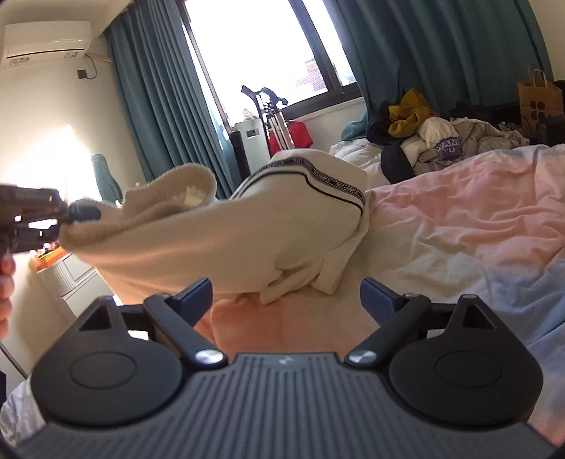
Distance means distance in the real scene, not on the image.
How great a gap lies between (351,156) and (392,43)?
2.387ft

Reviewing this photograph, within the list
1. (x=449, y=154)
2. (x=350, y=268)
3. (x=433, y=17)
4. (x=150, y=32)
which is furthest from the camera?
(x=150, y=32)

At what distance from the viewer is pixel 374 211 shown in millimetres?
451

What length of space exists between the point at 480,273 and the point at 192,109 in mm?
1832

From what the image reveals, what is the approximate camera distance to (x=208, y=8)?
147.7 centimetres

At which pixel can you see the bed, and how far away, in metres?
[458,211], 0.362 metres

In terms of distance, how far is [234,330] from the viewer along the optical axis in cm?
32.5

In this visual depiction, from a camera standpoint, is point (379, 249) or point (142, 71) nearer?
point (379, 249)

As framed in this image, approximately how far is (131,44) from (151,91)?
1.758ft

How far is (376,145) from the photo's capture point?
1.14 meters

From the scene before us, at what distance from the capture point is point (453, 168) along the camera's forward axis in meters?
0.45

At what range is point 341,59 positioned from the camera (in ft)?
4.67

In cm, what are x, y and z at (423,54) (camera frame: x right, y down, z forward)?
(76.0, -89.8, 110.1)

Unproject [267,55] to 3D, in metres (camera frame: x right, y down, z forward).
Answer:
(-0.131, -1.099, 1.559)

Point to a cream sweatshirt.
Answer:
(226, 243)

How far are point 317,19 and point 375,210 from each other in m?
1.54

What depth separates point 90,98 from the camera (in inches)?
58.76

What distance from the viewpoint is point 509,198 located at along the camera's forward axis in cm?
30.8

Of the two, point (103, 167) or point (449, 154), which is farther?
point (103, 167)
